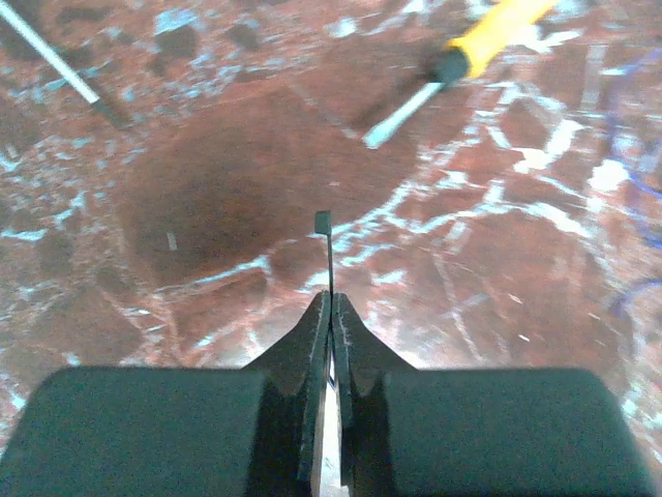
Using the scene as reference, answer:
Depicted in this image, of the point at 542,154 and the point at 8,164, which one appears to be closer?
the point at 8,164

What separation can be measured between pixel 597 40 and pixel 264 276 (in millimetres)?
214

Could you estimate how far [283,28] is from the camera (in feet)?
0.56

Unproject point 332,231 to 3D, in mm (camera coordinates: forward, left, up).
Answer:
(187, 0, 9)

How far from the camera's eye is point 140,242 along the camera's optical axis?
16.7 centimetres

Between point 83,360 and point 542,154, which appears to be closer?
point 83,360

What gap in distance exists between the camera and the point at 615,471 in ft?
0.10

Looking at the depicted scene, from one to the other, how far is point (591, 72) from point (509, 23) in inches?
2.64

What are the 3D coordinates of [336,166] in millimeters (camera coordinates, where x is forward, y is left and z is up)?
(185, -2, 38)

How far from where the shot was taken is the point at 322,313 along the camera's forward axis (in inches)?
4.72

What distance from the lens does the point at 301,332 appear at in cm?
10.2

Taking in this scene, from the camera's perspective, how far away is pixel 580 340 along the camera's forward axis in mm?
233

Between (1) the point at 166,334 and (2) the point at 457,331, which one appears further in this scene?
(2) the point at 457,331

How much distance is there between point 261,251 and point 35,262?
0.290ft

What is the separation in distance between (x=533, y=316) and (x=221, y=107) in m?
0.19

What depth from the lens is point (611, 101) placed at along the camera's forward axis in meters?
0.22

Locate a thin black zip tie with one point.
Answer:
(329, 260)

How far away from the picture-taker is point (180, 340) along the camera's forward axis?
0.575 ft
